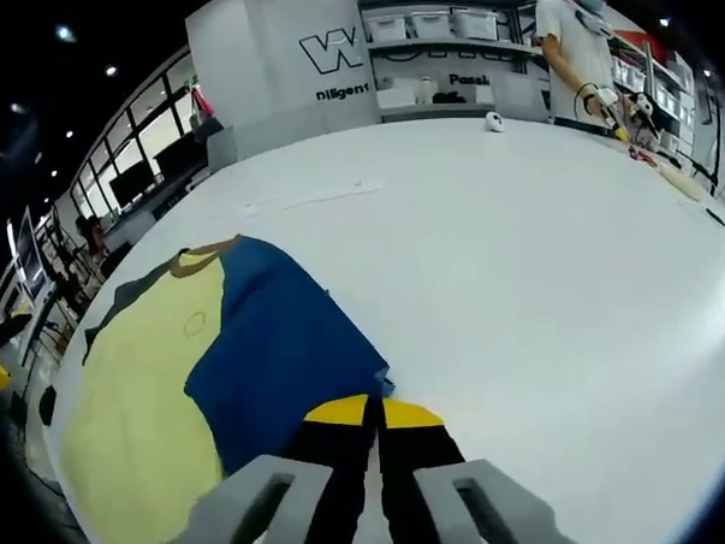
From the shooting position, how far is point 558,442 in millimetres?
80

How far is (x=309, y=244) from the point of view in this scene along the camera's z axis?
0.264 metres

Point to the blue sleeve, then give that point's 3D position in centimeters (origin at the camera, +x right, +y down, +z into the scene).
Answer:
[283,354], at (-5.2, 5.3, 15.3)

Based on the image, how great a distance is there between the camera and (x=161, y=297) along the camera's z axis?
25.8 cm

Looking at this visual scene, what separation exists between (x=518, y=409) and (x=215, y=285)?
289 millimetres

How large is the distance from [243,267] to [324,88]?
2478 mm

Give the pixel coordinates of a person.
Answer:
[578, 41]

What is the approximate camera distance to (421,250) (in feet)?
0.716

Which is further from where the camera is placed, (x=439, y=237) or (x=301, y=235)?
(x=301, y=235)

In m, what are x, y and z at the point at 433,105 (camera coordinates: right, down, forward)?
(0.504, -1.222, 1.507)

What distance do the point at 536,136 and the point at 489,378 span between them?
2.257ft

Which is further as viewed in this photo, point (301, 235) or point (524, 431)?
point (301, 235)

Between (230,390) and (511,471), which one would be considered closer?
(511,471)

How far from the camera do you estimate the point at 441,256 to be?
20.7cm

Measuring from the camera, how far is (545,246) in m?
0.189

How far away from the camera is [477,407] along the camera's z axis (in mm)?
112

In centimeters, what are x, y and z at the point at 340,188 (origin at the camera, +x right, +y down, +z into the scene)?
(-3.3, -12.6, 36.6)

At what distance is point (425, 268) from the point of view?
0.657ft

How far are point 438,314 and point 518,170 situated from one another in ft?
1.029
